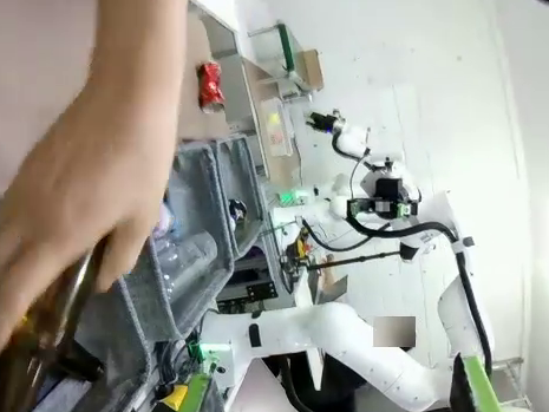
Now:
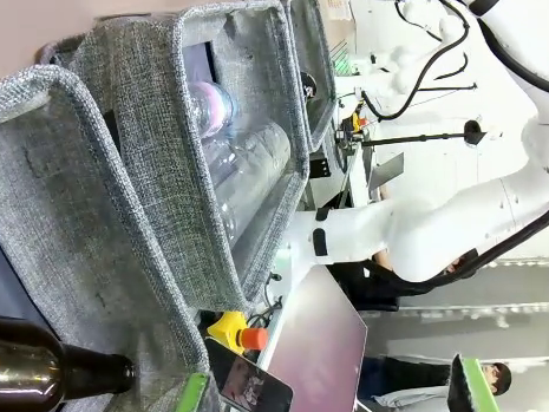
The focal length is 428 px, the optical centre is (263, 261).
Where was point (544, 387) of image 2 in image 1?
out of view
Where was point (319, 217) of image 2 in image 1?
[254, 316]
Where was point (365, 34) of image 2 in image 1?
[310, 168]
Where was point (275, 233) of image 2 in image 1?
[203, 302]
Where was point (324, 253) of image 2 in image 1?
[258, 344]
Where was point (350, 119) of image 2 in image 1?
[294, 246]
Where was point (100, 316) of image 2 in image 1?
[85, 334]
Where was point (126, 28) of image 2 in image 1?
hidden
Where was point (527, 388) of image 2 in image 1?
out of view
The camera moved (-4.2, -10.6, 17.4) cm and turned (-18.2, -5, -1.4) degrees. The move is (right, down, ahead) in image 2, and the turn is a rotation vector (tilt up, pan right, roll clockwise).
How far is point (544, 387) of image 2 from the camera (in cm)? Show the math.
Match in image 1: out of view, so can't triangulate
Estimated depth ≈ 294.2 cm
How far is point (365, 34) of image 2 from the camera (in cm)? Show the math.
Match in image 1: (310, 168)
Lens distortion: too large to triangulate
Estimated depth ≈ 261.3 cm
